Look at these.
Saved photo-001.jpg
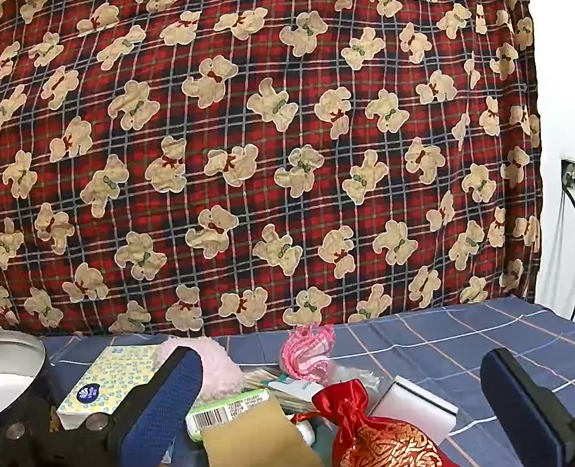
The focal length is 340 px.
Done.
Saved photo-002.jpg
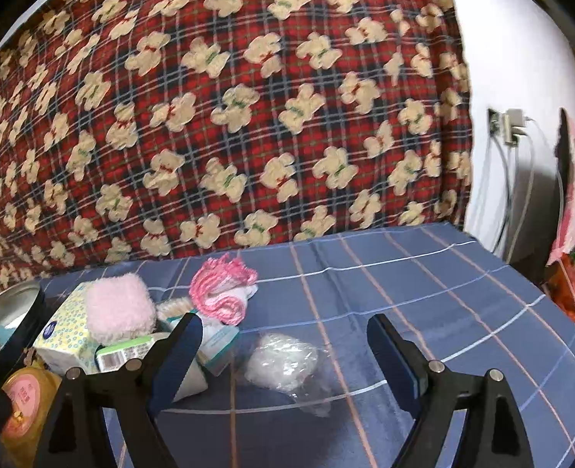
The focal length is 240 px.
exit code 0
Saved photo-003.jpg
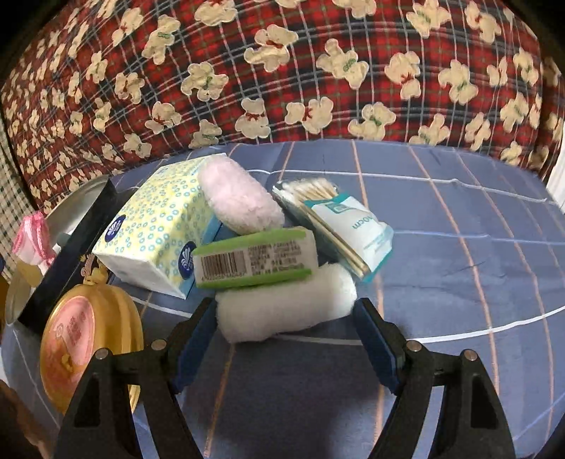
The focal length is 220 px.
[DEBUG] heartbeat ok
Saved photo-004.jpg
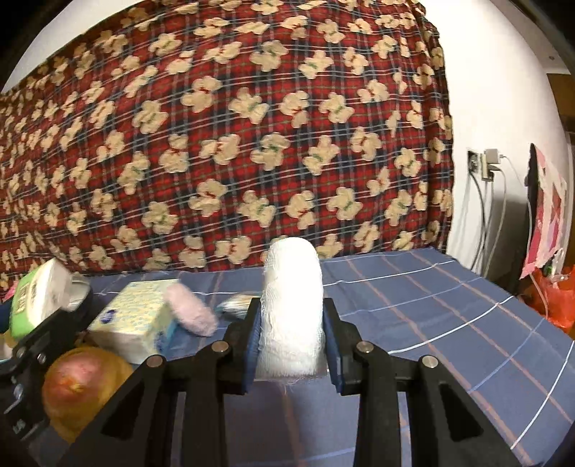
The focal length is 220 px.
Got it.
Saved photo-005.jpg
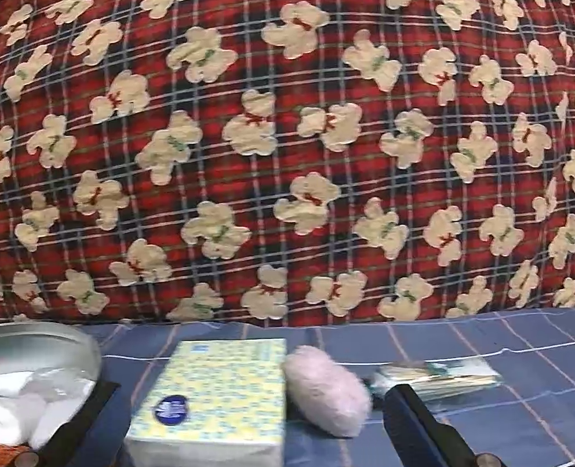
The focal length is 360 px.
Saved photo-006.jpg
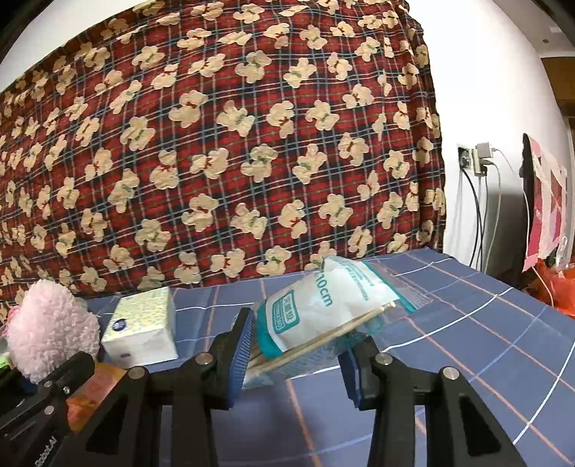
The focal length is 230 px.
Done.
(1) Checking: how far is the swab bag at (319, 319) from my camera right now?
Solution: 82 mm
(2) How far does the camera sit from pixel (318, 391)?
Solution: 183 mm
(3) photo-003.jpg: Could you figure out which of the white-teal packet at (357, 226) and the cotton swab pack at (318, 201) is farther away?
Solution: the cotton swab pack
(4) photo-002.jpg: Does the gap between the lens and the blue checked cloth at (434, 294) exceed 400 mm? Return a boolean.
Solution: false
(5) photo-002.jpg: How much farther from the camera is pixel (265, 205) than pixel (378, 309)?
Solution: 155 mm
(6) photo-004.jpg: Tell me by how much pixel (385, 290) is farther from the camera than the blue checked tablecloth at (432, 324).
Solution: 102 mm
